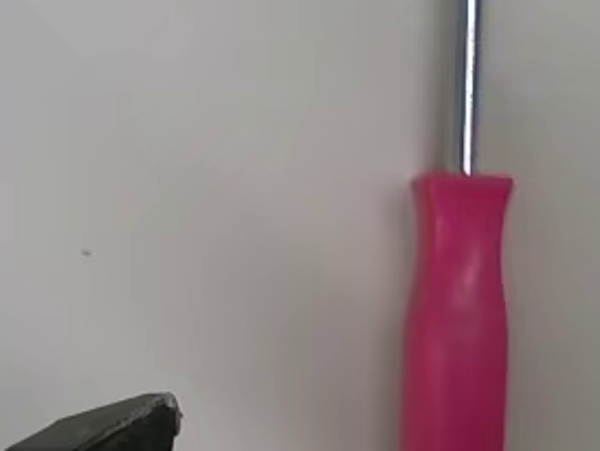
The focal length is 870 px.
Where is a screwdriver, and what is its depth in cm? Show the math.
Position in the image: (458, 331)
Endpoints: (419, 211), (504, 214)
Apparent size = √((504 − 419)² + (214 − 211)²) = 85 px
True size ≈ 1.6 cm
Depth = focal length × true size ÷ apparent size = 870 × 1.6 ÷ 85 = 16.4 cm
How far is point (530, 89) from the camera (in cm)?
16.7
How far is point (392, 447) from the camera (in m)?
0.179
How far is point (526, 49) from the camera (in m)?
0.165
